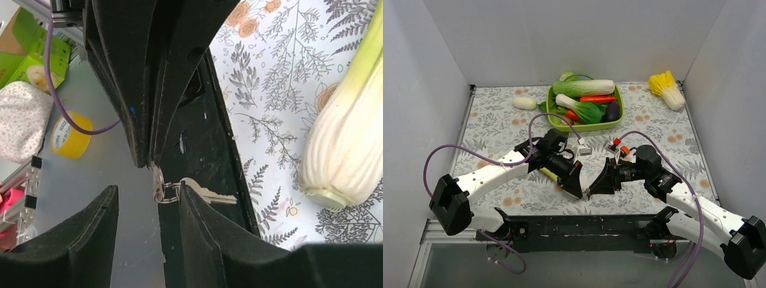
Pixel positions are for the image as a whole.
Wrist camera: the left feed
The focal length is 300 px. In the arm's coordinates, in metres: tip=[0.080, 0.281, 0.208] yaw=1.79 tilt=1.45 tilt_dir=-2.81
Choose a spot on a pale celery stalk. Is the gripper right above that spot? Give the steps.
Pale celery stalk: pixel (358, 117)
Going straight down, the gripper lands at: (300, 251)
Offset right in the picture: about 0.082 m
Offset up in the picture: about 0.083 m
Picture right, in the arm's axes = (cos(yaw), sin(yaw)) = (cos(1.79), sin(1.79)) = (-0.217, 0.976)
Picture up, in the arm's axes = (-sin(yaw), cos(yaw)) = (-0.976, -0.217)
Move = offset right * picture right + offset up * picture up = 0.082 * (-0.217, 0.976) + 0.083 * (-0.976, -0.217) = (-0.099, 0.062) m
Goal = tip + move = (0.080, 0.281) + (-0.099, 0.062) = (-0.019, 0.343) m
Distance to move = sqrt((-0.099)^2 + 0.062^2) = 0.117 m
Lined up (within 0.02 m)? 0.117 >= 0.02, so no
